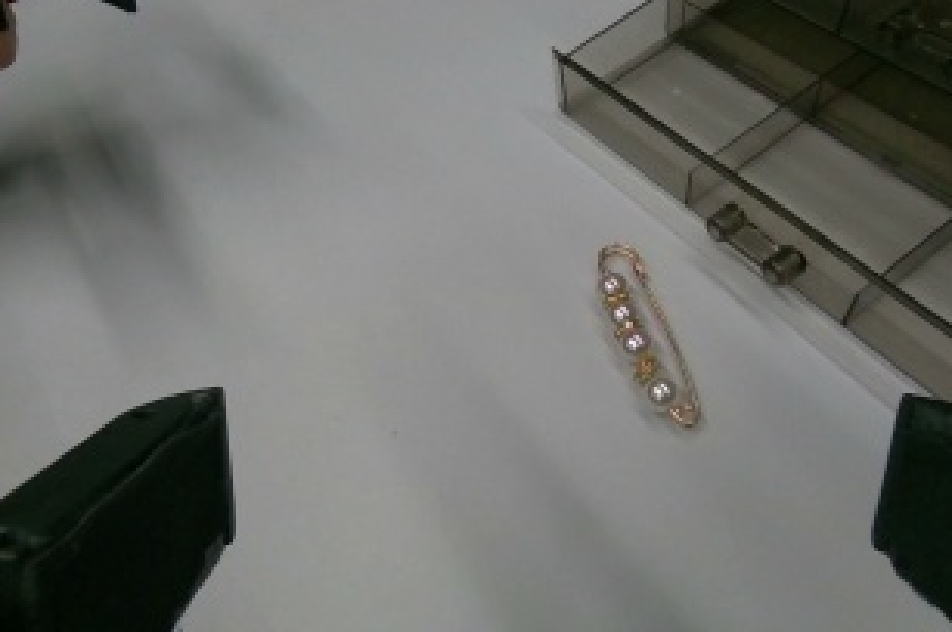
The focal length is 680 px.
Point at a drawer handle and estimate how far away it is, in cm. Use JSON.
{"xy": [776, 258], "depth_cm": 21.6}
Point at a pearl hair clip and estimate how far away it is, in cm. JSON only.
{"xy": [674, 398], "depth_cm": 21.3}
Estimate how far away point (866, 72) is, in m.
0.231
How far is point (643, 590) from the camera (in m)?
0.189
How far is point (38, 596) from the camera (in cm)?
4.9
